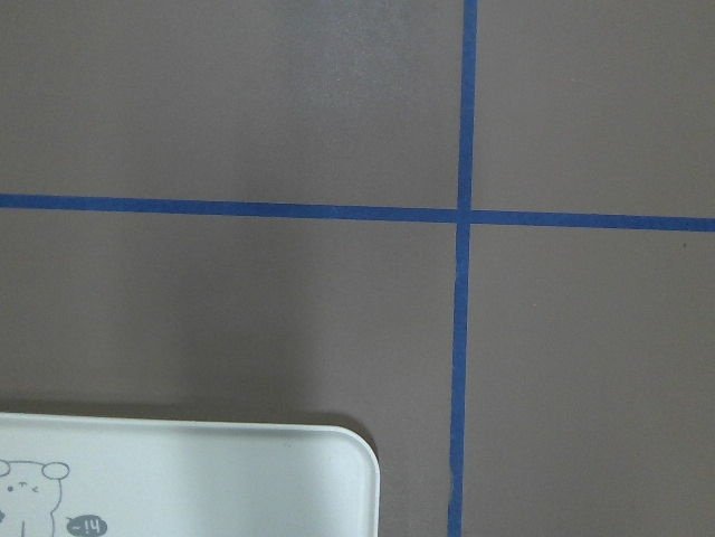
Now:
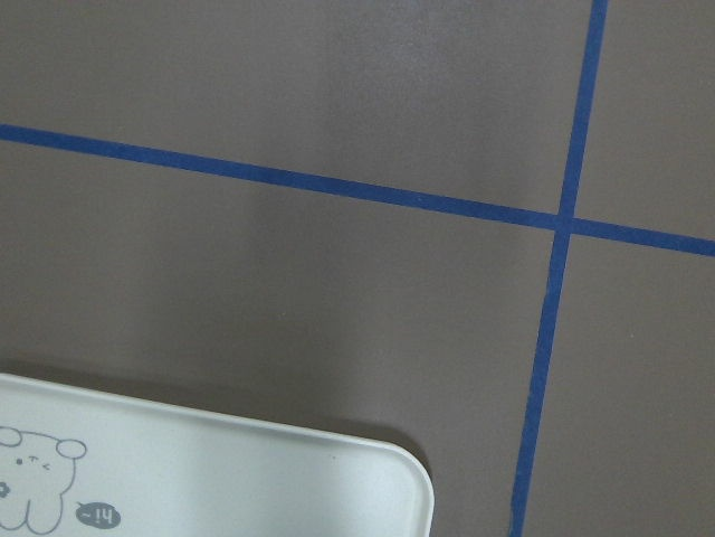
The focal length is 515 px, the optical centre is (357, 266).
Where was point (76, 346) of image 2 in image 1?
[49, 378]
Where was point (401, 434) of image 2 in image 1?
[349, 417]
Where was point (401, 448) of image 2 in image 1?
[347, 429]
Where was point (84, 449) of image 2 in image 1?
[67, 469]
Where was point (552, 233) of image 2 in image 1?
[454, 225]
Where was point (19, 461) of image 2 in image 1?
[10, 488]
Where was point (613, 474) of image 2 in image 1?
[535, 427]
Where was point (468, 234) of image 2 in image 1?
[383, 235]
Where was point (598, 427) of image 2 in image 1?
[516, 388]
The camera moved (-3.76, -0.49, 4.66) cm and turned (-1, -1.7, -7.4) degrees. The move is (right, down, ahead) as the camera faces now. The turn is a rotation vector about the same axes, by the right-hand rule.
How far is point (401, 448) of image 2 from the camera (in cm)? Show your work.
In image 1: (347, 429)
Lens distortion: small
Corrected for the turn = (347, 429) rotated by (1, 1.7, 7.4) degrees = (342, 417)
Parallax in x = 342 - 401 = -59 px
Pixels from centre = 342 - 357 = -15 px
Depth = (focal length × move right - pixels from centre × move ahead) / parallax = (515 × (-3.76) - (-15) × 4.66) / (-59) = (-1936.4 - (-69.9)) / (-59) = -1866.5 / (-59) = 31.6 cm
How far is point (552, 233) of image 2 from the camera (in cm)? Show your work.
In image 1: (454, 225)
Lens distortion: small
Corrected for the turn = (454, 225) rotated by (1, 1.7, 7.4) degrees = (475, 230)
Parallax in x = 475 - 552 = -77 px
Pixels from centre = 475 - 357 = 118 px
Depth = (focal length × move right - pixels from centre × move ahead) / parallax = (515 × (-3.76) - 118 × 4.66) / (-77) = (-1936.4 - 549.88) / (-77) = -2486.28 / (-77) = 32.3 cm
